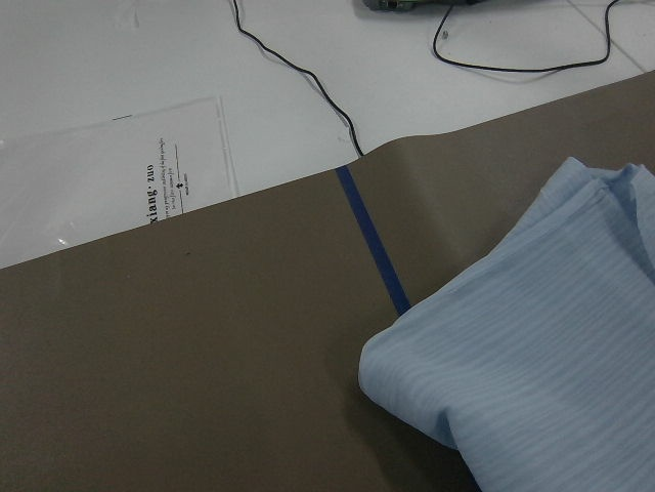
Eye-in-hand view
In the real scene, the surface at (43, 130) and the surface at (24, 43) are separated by 8 in, point to point.
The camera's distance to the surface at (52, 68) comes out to 26 in.
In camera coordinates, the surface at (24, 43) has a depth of 28 in.
